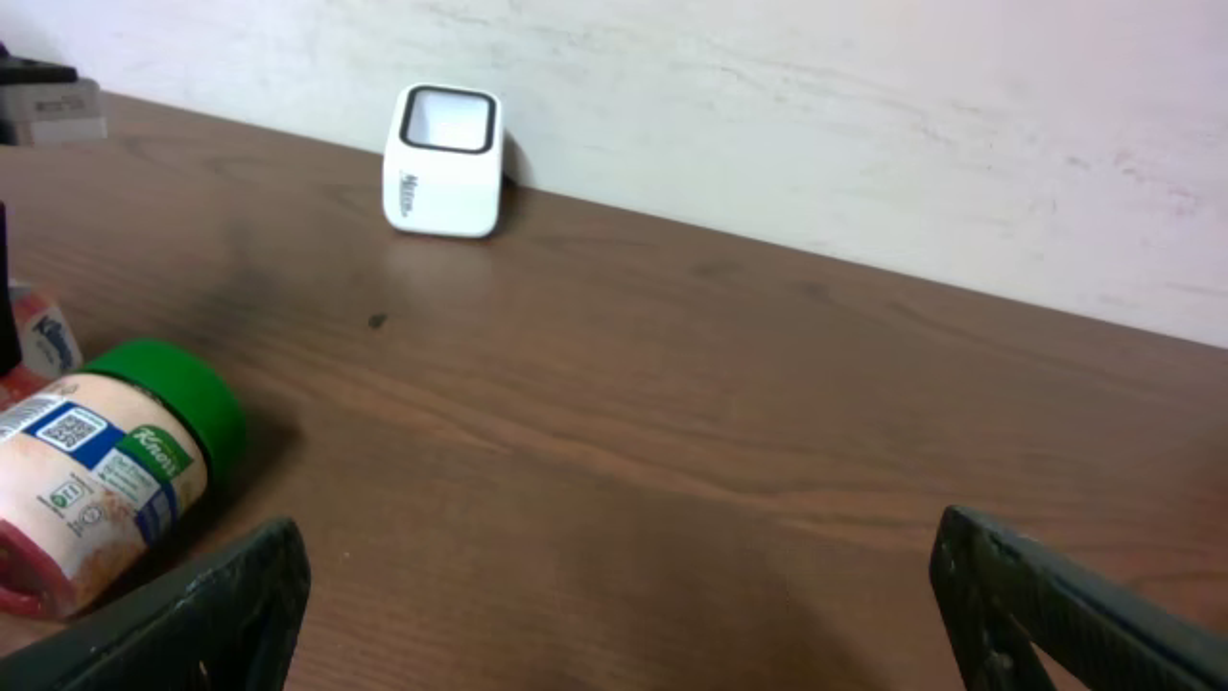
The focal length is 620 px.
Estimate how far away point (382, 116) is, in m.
0.594
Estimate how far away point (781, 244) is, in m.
0.582
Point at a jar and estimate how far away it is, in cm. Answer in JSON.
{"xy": [121, 440], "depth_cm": 21.0}
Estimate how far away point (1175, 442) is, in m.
0.416
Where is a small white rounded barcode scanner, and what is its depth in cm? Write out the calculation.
Position in the image: (446, 133)
Edge pixels: (384, 155), (501, 165)
Size in the image = sqrt((501 - 384)^2 + (165 - 155)^2) = 117 px
Physical size: about 8.6 cm
Depth = focal length * physical size / size in the image = 620 * 8.6 / 117 = 45.6 cm
